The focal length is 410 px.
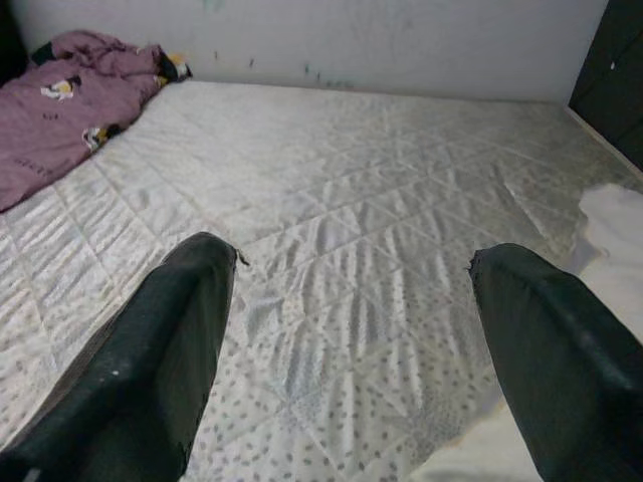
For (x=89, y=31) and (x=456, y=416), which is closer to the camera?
(x=456, y=416)

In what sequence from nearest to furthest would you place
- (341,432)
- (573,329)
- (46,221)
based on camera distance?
1. (573,329)
2. (341,432)
3. (46,221)

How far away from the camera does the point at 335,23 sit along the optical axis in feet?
3.966

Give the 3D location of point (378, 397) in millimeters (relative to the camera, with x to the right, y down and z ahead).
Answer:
(65, 181, 462)

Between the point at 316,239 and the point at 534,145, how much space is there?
0.665 meters

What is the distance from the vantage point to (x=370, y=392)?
0.466 metres

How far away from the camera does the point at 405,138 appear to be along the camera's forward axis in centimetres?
102.1

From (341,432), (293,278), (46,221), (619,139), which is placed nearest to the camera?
(341,432)

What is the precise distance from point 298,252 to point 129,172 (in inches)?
17.59

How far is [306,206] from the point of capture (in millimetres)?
767

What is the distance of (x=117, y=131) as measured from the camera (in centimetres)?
100.2

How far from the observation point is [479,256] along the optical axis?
4.05 inches

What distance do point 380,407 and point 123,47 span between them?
134.7 cm

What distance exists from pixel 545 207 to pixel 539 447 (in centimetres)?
82.2

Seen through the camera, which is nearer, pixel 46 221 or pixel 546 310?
pixel 546 310

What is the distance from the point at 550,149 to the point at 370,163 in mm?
460

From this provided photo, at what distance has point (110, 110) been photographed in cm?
103.5

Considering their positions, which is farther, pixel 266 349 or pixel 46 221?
pixel 46 221

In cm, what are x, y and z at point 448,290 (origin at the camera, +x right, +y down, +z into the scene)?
(18.8, 7.9, 60.2)

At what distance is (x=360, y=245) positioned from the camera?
67.8 cm

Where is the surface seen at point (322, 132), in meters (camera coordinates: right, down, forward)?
(0.003, -0.265, 1.035)

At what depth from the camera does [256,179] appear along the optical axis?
840mm

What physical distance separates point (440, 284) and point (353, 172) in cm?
35.3
